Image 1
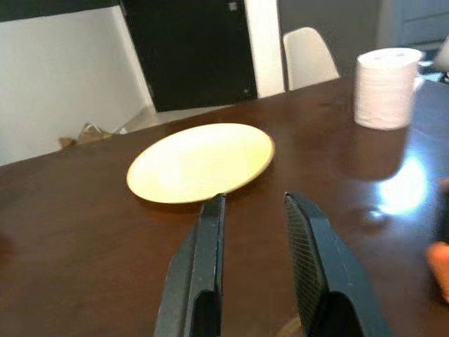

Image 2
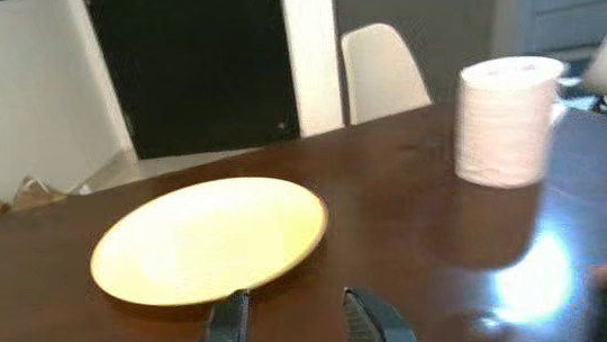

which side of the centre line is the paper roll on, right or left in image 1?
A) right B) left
A
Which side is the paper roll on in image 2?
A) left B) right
B
